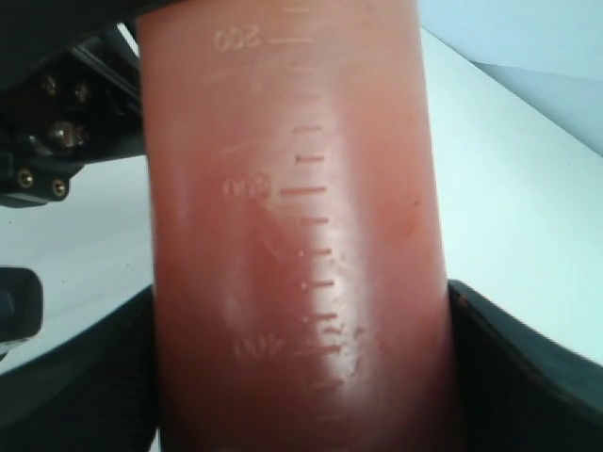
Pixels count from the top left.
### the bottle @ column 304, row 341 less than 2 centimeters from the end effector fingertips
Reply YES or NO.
NO.

